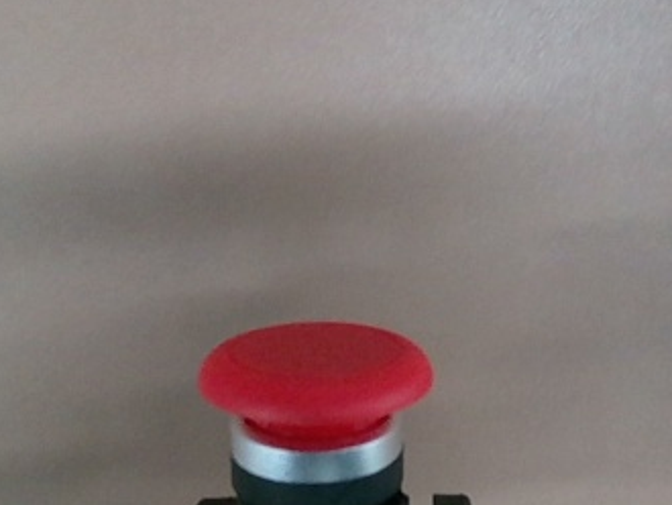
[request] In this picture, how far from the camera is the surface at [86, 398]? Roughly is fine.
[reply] 25 cm.
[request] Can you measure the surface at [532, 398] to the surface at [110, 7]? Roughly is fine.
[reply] 17 cm.
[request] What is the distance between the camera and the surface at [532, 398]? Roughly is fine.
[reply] 23 cm.
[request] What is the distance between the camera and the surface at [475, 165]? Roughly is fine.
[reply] 22 cm.
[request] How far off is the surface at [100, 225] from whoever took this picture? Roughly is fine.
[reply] 24 cm.
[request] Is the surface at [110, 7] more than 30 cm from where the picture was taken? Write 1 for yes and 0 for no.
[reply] 0
